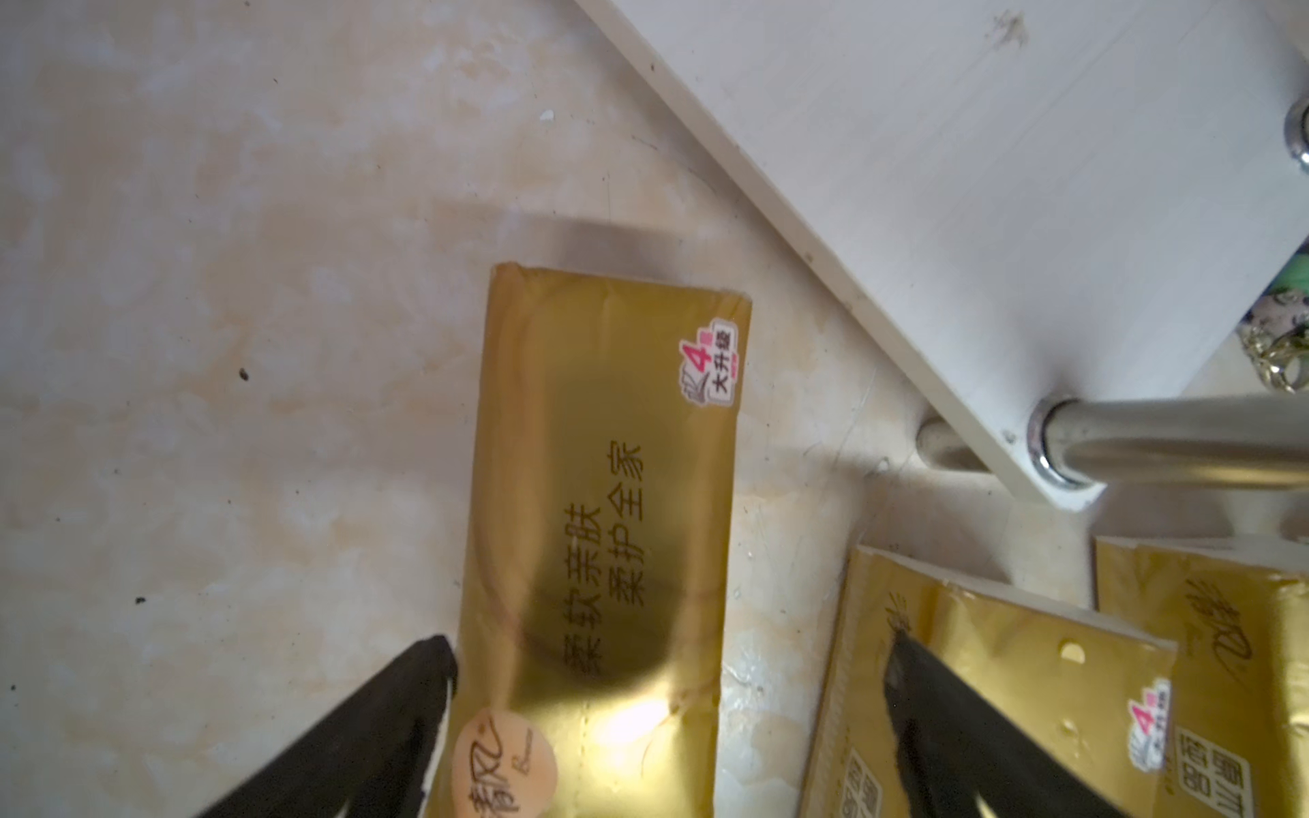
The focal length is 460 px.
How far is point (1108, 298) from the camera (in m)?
0.161
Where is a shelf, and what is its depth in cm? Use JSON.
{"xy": [991, 178], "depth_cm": 16.1}
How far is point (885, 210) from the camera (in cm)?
15.6
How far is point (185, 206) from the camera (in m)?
0.200
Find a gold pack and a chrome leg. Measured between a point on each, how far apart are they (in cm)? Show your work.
Gold pack: at (603, 497), depth ≈ 12.9 cm
Chrome leg: at (1167, 438), depth ≈ 11.9 cm
Offset across the image ≈ 14.9 cm
Depth offset = 12.9 − 11.9 = 1.0 cm
Distance = √(offset across the image² + depth offset²) = √(14.9² + 1.0²) = 14.9 cm
